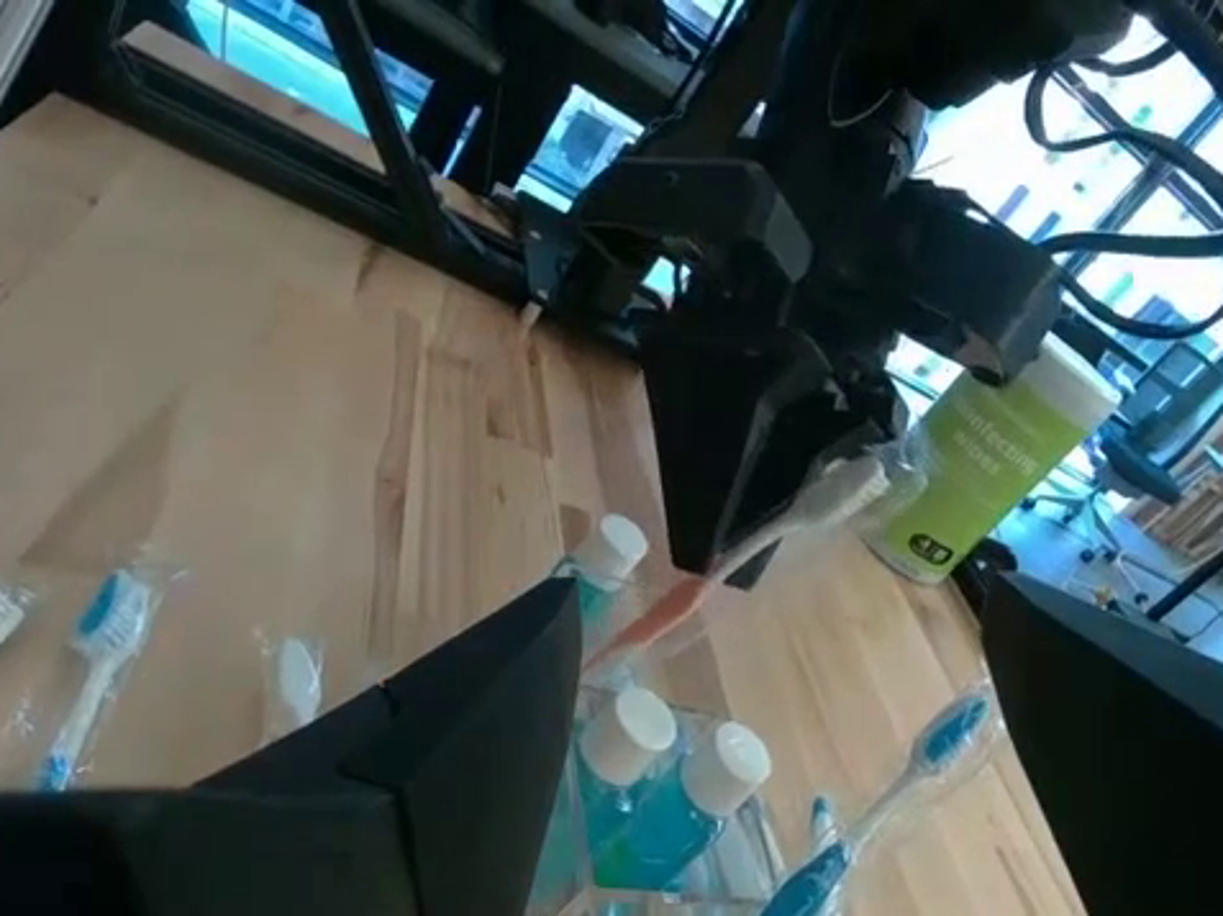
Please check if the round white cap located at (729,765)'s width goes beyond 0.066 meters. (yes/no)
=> no
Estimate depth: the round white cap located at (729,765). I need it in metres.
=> Its depth is about 0.252 meters.
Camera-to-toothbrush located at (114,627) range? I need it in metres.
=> Maybe 0.266 meters.
